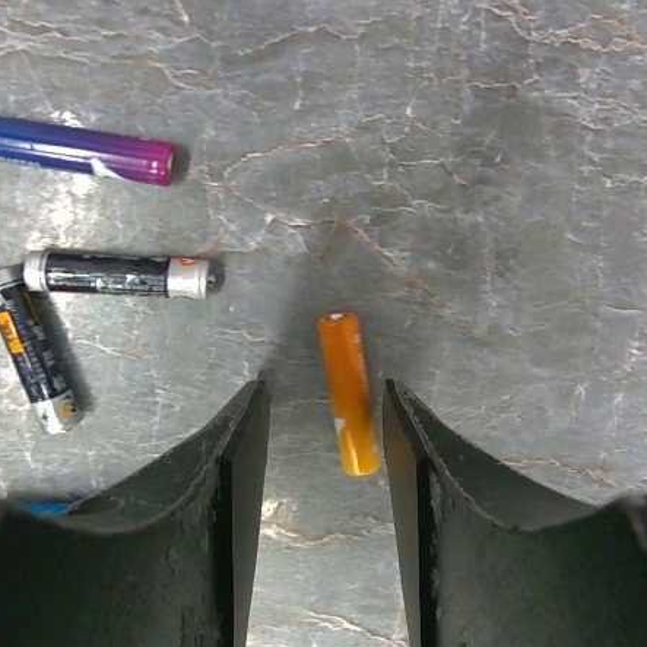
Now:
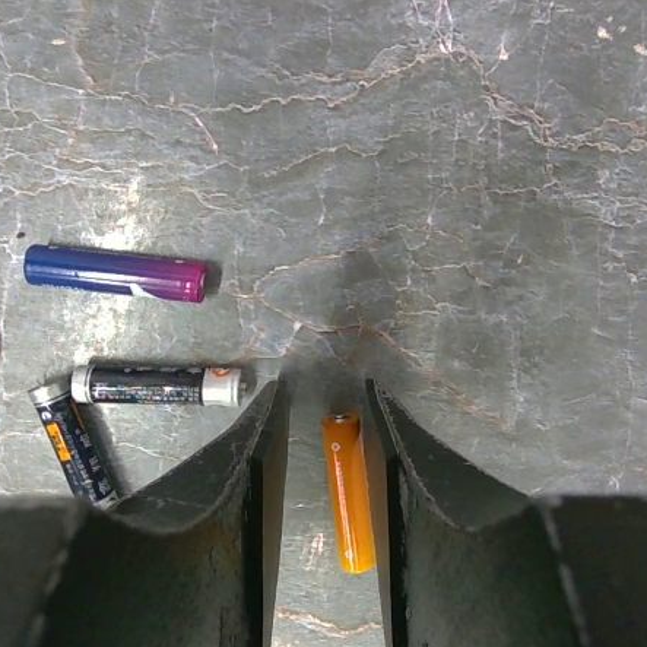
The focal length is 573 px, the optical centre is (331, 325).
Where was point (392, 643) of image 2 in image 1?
on the gripper
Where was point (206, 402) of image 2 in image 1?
[172, 292]
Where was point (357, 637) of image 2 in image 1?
[322, 547]
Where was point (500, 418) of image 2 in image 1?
[472, 322]
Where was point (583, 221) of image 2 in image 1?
[562, 121]
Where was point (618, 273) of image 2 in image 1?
[593, 177]
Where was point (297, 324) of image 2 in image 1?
[269, 217]
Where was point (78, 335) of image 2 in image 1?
[31, 220]
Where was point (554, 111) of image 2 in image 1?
[538, 3]
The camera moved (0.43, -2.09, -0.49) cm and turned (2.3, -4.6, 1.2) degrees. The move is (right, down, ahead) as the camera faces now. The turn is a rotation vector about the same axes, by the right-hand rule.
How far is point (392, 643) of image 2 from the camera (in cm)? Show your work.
In image 1: it moves with the camera, so can't triangulate
Depth by eye ≈ 9.7 cm
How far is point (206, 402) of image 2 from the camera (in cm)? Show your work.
In image 1: (172, 292)
Lens distortion: small
With the camera's turn undone = (172, 292) rotated by (-2.3, 4.6, -1.2) degrees = (220, 318)
Shift in y = 318 − 402 = -84 px
Pixels from centre = 318 − 325 = -7 px
Depth = (focal length × move down − pixels from centre × move ahead) ÷ shift = (573 × (-2.09) − (-7) × (-0.49)) ÷ (-84) = (-1197.57 − 3.43) ÷ (-84) = -1201 ÷ (-84) = 14.3 cm
